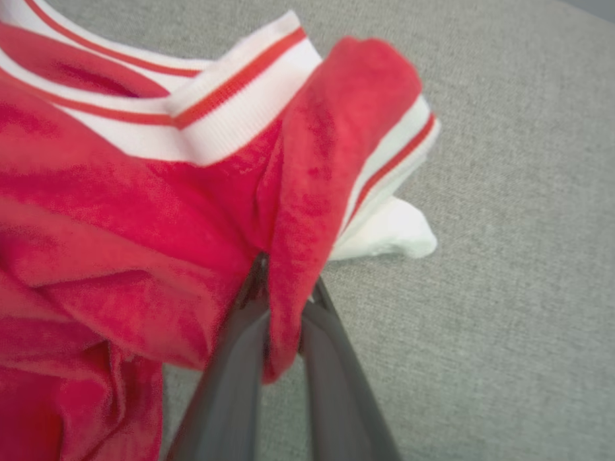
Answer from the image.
Operator: The spot at (187, 43) is how far from the camera?
a: 20.5cm b: 13.5cm c: 8.9cm d: 31.3cm
Robot: b
Operator: What's the as-the-crow-flies distance from the spot at (523, 18) to the spot at (568, 292)?
a: 23.6cm b: 37.0cm c: 9.6cm d: 15.1cm
Robot: d
Operator: Distance of the spot at (506, 333) relative to the spot at (466, 254)?
a: 1.5cm b: 3.3cm c: 0.7cm d: 7.2cm
Robot: b
Operator: Straight-line distance, the spot at (569, 76) to the spot at (187, 43)?
a: 19.3cm b: 9.8cm c: 38.2cm d: 75.7cm
Robot: a
Operator: Which one is farther, camera-wise: the spot at (523, 18) or the spot at (466, 254)?
a: the spot at (523, 18) b: the spot at (466, 254)
Robot: a
Operator: Estimate the camera's range to the spot at (506, 333).
a: 29.1cm b: 19.6cm c: 13.2cm
Robot: c
